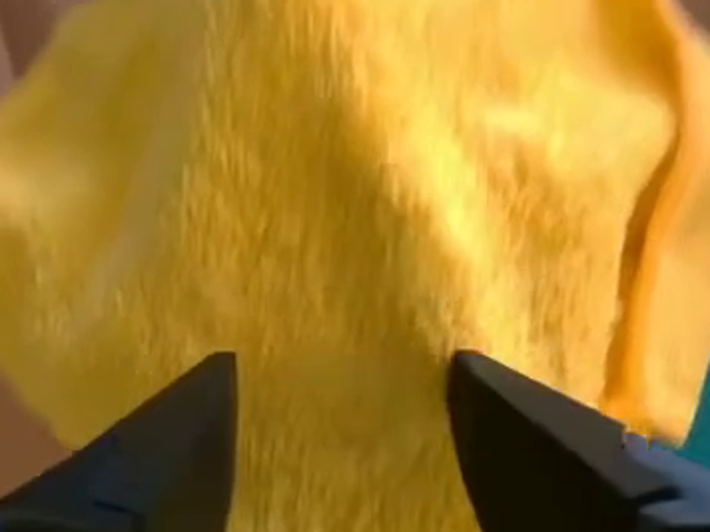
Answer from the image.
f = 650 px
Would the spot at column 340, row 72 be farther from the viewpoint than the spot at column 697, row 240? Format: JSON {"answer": false}
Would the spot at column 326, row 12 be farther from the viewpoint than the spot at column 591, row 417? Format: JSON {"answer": true}
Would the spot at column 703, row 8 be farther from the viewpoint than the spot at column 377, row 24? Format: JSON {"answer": true}
